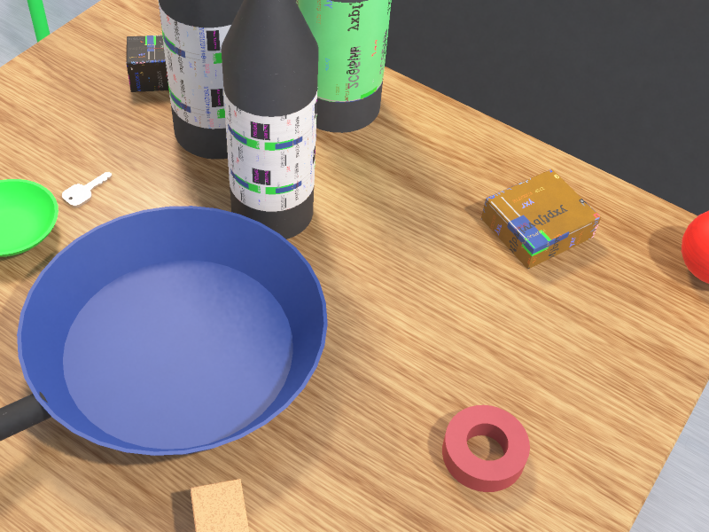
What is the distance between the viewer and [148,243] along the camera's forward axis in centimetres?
83.3

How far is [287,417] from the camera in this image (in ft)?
2.483

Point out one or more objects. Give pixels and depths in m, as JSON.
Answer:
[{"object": "key", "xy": [82, 191], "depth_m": 0.890}, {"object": "box", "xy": [540, 218], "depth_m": 0.867}, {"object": "pan", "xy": [168, 332], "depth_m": 0.796}]

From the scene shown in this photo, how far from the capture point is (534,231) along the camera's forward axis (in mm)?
856

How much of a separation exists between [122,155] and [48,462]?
1.075 feet

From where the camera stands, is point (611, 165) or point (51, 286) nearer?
point (51, 286)

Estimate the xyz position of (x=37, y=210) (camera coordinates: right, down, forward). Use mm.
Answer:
(-287, -50, 870)

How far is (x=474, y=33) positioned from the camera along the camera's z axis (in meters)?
1.235

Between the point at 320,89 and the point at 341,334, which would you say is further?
the point at 320,89

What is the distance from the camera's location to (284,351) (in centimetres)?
79.1

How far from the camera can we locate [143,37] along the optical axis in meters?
0.982

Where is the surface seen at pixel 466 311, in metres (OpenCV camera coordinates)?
(0.097, 0.040, 0.832)

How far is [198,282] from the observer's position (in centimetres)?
83.1

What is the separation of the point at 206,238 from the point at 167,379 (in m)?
0.136

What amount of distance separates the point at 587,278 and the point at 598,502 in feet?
0.714

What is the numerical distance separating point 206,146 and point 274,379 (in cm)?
26.4

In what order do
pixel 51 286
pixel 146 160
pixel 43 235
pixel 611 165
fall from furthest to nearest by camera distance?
pixel 611 165 → pixel 146 160 → pixel 43 235 → pixel 51 286

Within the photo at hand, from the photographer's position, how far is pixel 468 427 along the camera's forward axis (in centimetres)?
73.8
